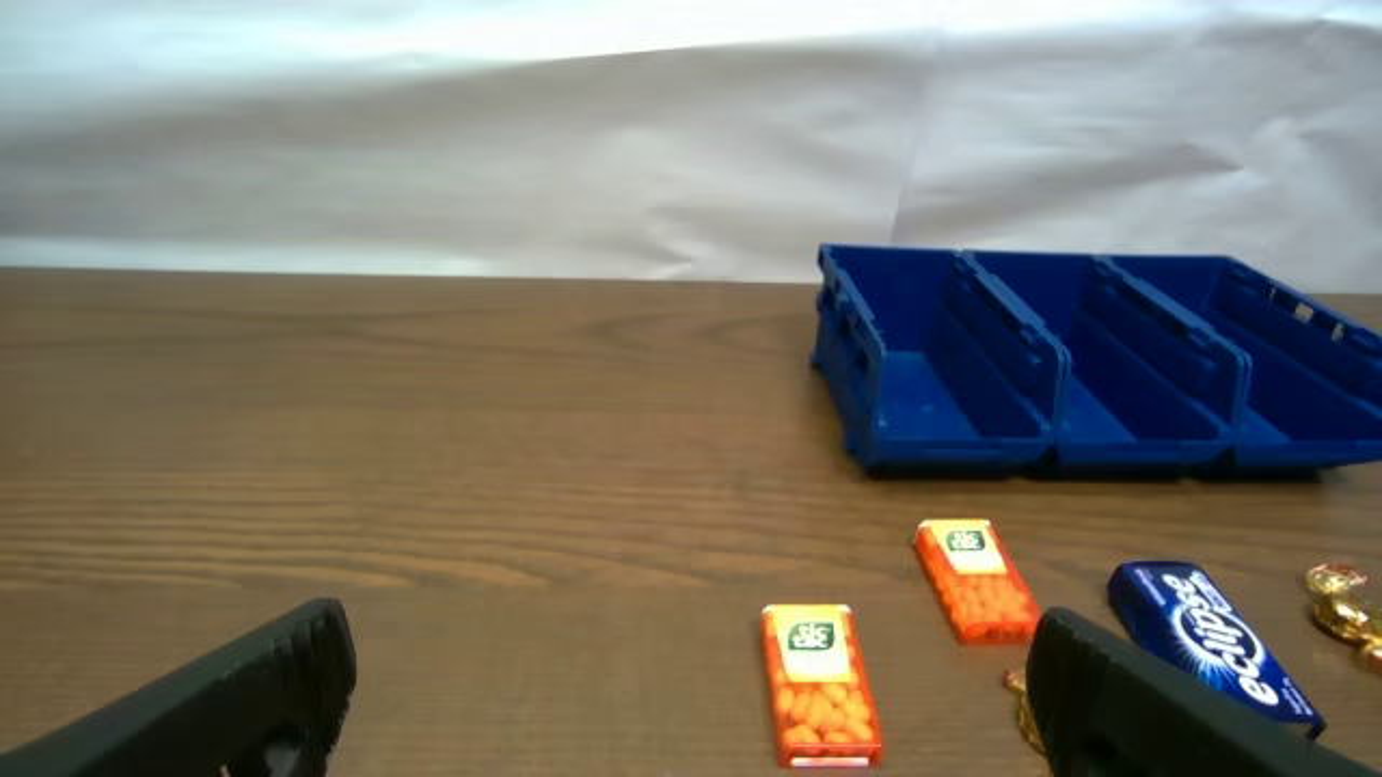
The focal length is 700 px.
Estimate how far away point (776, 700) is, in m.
0.270
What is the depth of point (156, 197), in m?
0.575
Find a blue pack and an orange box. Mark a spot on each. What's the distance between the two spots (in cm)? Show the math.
Blue pack: pixel (1182, 622), depth ≈ 28.5 cm
Orange box: pixel (817, 678), depth ≈ 27.8 cm
Difference across the image ≈ 15.3 cm
Depth difference = 28.5 - 27.8 = 0.7 cm
Distance = √(difference across the image² + depth difference²) = √(15.3² + 0.7²) = 15.3 cm
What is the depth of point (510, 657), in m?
0.290
